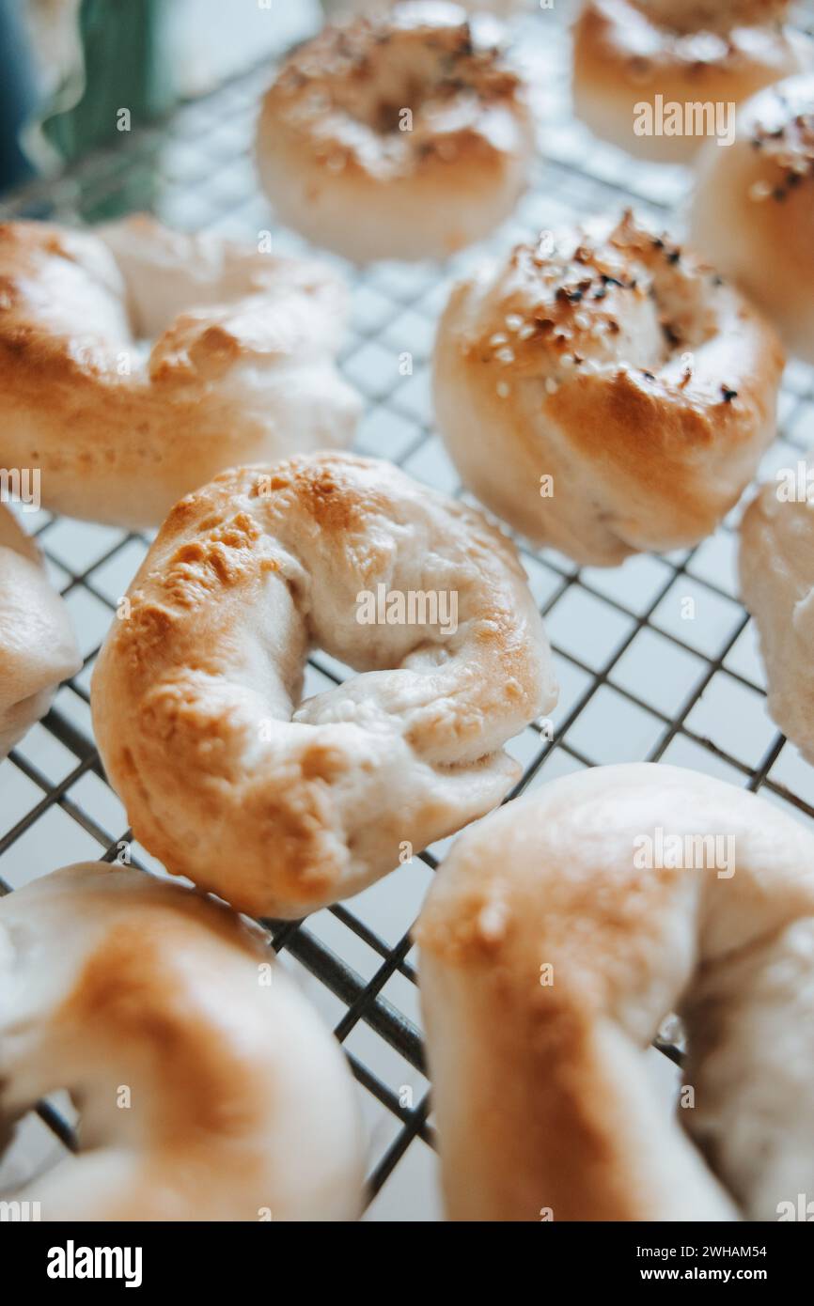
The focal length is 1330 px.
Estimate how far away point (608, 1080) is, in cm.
23.9
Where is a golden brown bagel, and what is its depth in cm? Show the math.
Position in the image: (347, 739)
Endpoints: (154, 853), (472, 512)
Apparent span = sqrt((472 - 154)^2 + (853 - 512)^2) = 466 px
True span ≈ 10.0 cm
Distance = focal length * true span / apparent span = 1330 * 10.0 / 466 = 28.5 cm
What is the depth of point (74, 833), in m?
0.32
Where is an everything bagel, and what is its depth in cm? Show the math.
Position in the image: (606, 391)
Endpoints: (439, 325), (760, 454)
Apparent span = sqrt((760 - 439)^2 + (454 - 325)^2) = 346 px
True span ≈ 8.5 cm
Distance = focal length * true span / apparent span = 1330 * 8.5 / 346 = 32.7 cm
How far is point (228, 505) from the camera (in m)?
0.30
